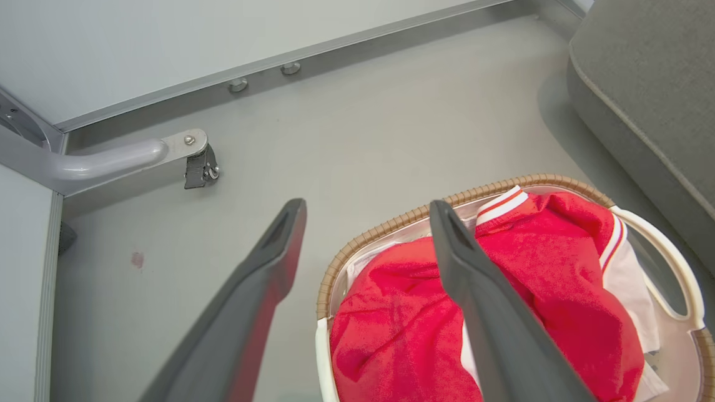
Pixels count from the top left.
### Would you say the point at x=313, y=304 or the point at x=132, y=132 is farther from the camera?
My answer is the point at x=132, y=132.

